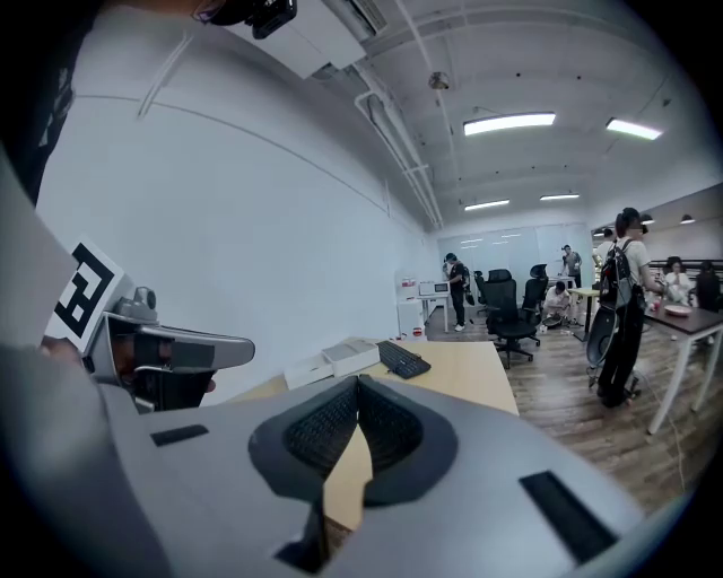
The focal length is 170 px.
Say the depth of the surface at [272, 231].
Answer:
~83.2 centimeters.
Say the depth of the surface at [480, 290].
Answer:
~356.8 centimeters.
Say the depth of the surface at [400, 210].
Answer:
~282.6 centimeters.
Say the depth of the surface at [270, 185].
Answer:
~80.7 centimeters.
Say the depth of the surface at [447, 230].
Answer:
~471.4 centimeters.
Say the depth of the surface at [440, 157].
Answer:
~284.0 centimeters.
